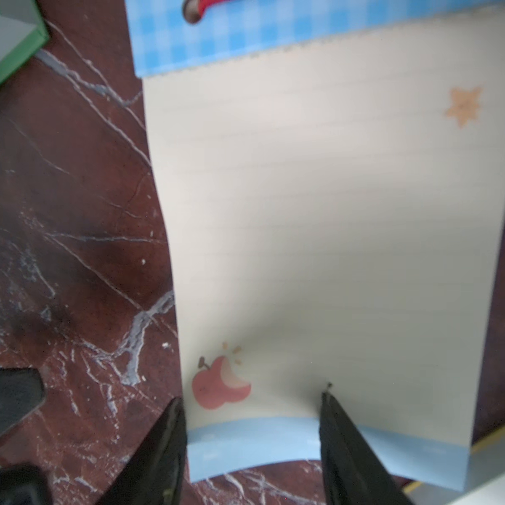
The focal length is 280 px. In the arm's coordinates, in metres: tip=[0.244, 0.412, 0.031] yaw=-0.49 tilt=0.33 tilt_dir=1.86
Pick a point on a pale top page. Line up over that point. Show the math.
Pale top page: at (332, 169)
Spot straight below the gripper: (259, 389)
Gap right in the picture ≈ 0.021 m
Gap up in the picture ≈ 0.073 m
Picture right, in the arm's axes = (cos(yaw), sin(yaw)) = (cos(-0.49), sin(-0.49)) = (0.882, -0.471)
Picture up, in the arm's axes = (-sin(yaw), cos(yaw)) = (0.471, 0.882)
Move = gap right * picture right + gap up * picture up = 0.021 * (0.882, -0.471) + 0.073 * (0.471, 0.882) = (0.053, 0.054) m
Goal = tip + move = (0.244, 0.412) + (0.053, 0.054) = (0.297, 0.466) m
Length of the move = sqrt(0.053^2 + 0.054^2) = 0.076 m
Lined up to begin with (within 0.02 m)? 0.076 >= 0.02, so no
